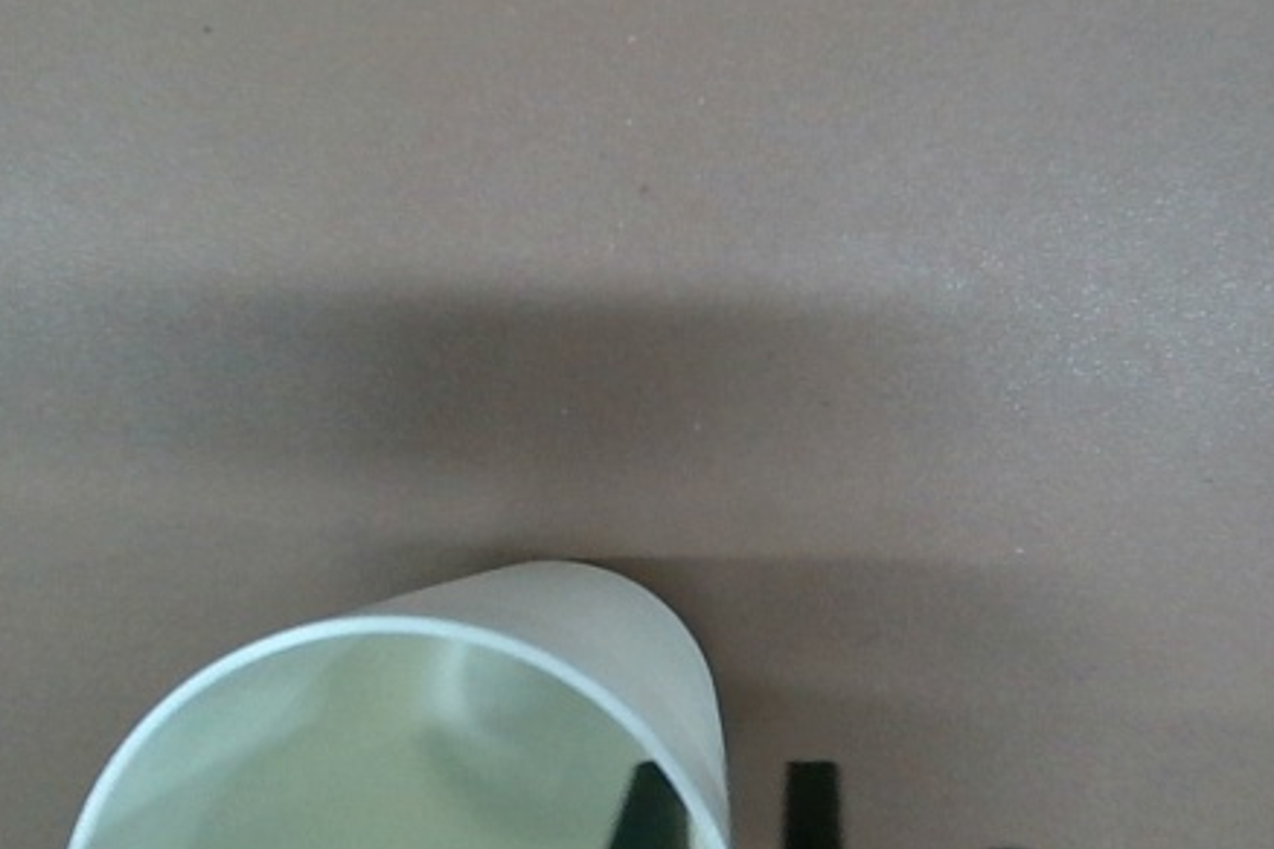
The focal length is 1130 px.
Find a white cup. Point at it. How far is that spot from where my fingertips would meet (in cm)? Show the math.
Where the fingertips would meet: at (727, 821), depth ~ 16.4 cm
White cup: at (417, 757), depth ~ 19.4 cm
Forward = object depth - fingertip depth = 19.4 - 16.4 = 3.0 cm
Right of the fingertips ~ -5.6 cm
Down from the fingertips ~ 0.0 cm
Distance = sqrt(forward**2 + right**2 + down**2) = sqrt(3.0**2 + (-5.6)**2 + 0.0**2) = 6.4 cm
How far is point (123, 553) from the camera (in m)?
0.200
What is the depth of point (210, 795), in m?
0.143
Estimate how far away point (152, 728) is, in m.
0.118
